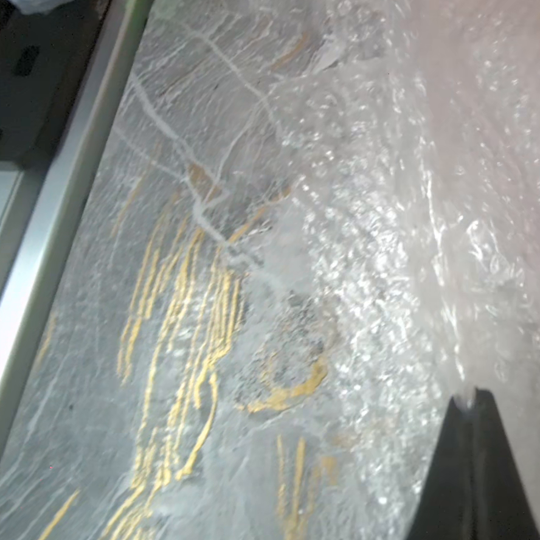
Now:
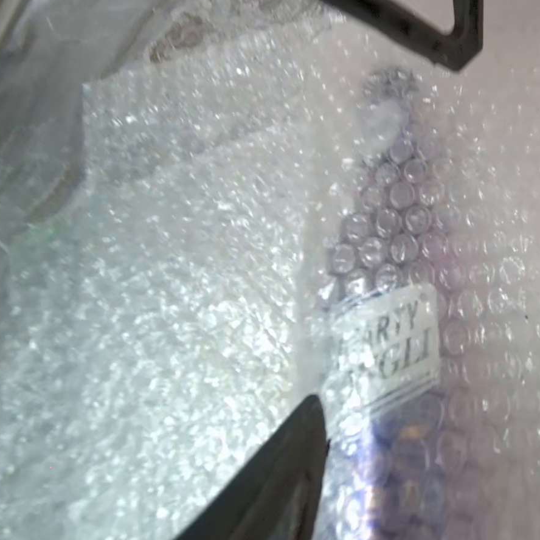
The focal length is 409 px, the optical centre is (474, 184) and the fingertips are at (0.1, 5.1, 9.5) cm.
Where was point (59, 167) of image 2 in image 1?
[294, 26]
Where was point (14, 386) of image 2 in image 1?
[310, 221]
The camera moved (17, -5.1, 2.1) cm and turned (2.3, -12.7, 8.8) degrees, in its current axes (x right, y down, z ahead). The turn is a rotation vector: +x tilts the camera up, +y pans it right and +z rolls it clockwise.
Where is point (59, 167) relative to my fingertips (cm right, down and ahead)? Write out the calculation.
Same point in image 1: (294, 26)
Lens distortion: small
Without the rotation = (294, 26) rotated by (-2.3, 12.7, -8.8) degrees = (377, 75)
Parallax in x = 377 - 59 = 318 px
Pixels from centre = 377 - 474 = -97 px
Depth = (focal length · move right - pixels from centre · move ahead) / parallax = (409 · 17 - (-97) · 2.1) / 318 = (6953 - (-203.7)) / 318 = 7156.7 / 318 = 22.5 cm
Right of the camera = (x - centre x) · depth / focal length = (59 - 474) · 22.5 / 409 = -22.8 cm
Down from the camera = (y - centre y) · depth / focal length = (167 - 184) · 22.5 / 409 = -0.9 cm
Offset = (right, down, depth) - fingertips = (-22.8, -0.9, 22.5) - (0.1, 5.1, 9.5) = (-22.9, -6.0, 13.0) cm
Would the fingertips close on that exact spot? no
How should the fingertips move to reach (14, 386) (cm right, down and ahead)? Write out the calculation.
Same point in image 1: (310, 221)
Lens distortion: small
Without the rotation = (310, 221) rotated by (-2.3, 12.7, -8.8) degrees = (415, 252)
Parallax in x = 415 - 14 = 401 px
Pixels from centre = 415 - 474 = -59 px
Depth = (focal length · move right - pixels from centre · move ahead) / parallax = (409 · 17 - (-59) · 2.1) / 401 = (6953 - (-123.9)) / 401 = 7076.9 / 401 = 17.6 cm
Right of the camera ≈ -19.9 cm
Down from the camera ≈ 8.2 cm
Offset = (right, down, depth) - fingertips = (-19.9, 8.2, 17.6) - (0.1, 5.1, 9.5) = (-20.0, 3.1, 8.1) cm
Would the fingertips close on that exact spot? no
